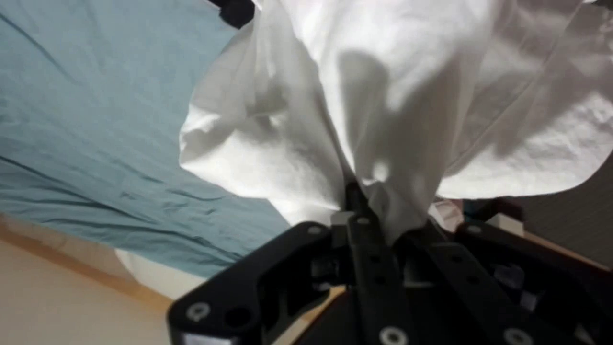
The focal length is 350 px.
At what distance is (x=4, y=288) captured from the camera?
1585 millimetres

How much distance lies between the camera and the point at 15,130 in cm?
117.2

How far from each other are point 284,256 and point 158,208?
4.318 ft

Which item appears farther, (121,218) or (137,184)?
(121,218)

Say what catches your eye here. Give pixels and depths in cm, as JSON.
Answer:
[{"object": "cloth", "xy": [392, 105], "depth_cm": 14.4}]

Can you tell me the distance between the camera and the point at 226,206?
1161mm

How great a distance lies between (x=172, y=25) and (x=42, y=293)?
1.588 metres

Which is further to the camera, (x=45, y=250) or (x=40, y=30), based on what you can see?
(x=45, y=250)

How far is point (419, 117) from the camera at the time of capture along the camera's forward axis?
0.462ft

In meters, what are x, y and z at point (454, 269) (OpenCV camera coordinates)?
(0.039, 0.026, 0.095)

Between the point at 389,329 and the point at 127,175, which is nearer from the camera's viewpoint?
the point at 389,329

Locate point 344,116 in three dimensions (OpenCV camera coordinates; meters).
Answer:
(0.016, -0.025, 0.154)

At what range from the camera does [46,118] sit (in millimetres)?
1057

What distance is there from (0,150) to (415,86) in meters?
1.686

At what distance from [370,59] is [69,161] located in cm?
137.1

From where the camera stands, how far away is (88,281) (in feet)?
5.628

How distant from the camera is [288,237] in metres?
0.117

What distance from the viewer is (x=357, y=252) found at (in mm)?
102
